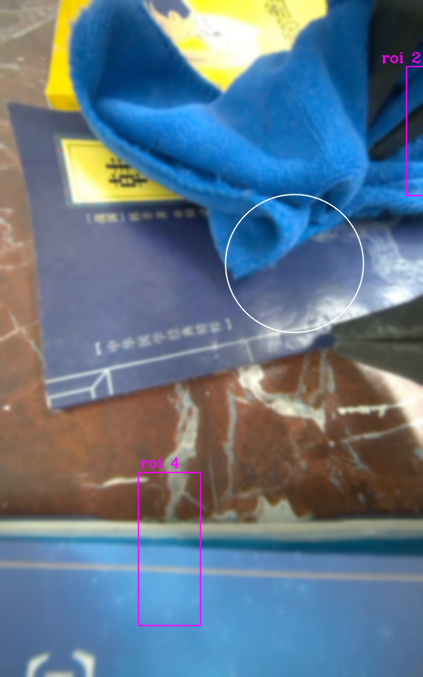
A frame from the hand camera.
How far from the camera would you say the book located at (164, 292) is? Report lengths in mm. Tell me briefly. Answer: Roughly 103 mm from the viewpoint.
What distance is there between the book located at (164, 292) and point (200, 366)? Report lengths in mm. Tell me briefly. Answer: Roughly 35 mm.
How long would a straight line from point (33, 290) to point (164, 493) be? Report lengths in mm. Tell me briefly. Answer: Roughly 96 mm in a straight line.
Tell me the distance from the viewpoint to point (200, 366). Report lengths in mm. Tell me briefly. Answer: Estimated at 95 mm.
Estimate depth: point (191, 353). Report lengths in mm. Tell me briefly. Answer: Roughly 96 mm.
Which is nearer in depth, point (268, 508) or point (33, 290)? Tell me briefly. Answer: Point (268, 508).
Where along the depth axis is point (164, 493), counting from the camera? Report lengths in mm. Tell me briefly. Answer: I'd estimate 80 mm.
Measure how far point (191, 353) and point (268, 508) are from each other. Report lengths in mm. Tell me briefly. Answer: Roughly 60 mm in a straight line.
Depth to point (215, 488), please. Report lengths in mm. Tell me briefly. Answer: Point (215, 488) sits about 81 mm away.
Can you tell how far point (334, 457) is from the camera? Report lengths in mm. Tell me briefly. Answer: It's 87 mm away.
